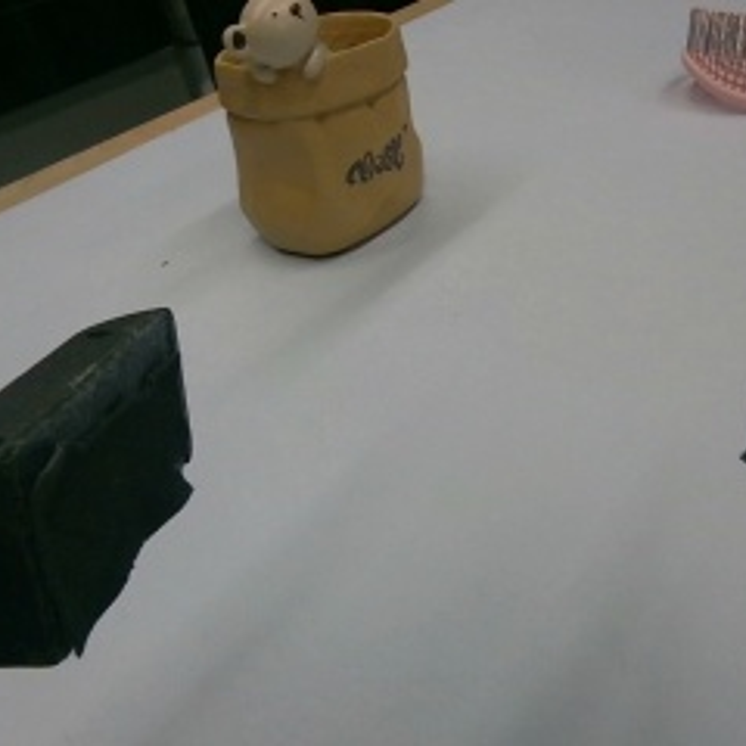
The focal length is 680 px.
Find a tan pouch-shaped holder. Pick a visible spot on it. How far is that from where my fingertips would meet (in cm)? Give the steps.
Where the fingertips would meet: at (486, 384), depth ~ 11.2 cm
Tan pouch-shaped holder: at (327, 144), depth ~ 26.2 cm
Ahead = object depth - fingertip depth = 26.2 - 11.2 = 15.0 cm
Right of the fingertips ~ -4.8 cm
Down from the fingertips ~ -9.1 cm
Distance = sqrt(ahead**2 + right**2 + down**2) = sqrt(15.0**2 + (-4.8)**2 + (-9.1)**2) = 18.2 cm
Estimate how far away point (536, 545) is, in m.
0.172
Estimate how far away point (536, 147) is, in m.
0.346
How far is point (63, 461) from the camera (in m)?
0.071
